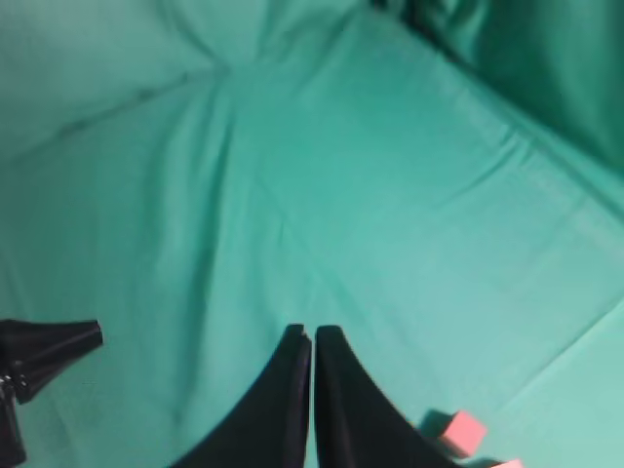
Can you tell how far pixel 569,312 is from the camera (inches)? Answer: 22 in
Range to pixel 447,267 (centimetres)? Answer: 58 cm
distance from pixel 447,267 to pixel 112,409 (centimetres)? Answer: 40 cm
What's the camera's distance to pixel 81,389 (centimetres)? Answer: 51 cm
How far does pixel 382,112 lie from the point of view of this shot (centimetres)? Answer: 72 cm
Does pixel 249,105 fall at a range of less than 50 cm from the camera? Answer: no
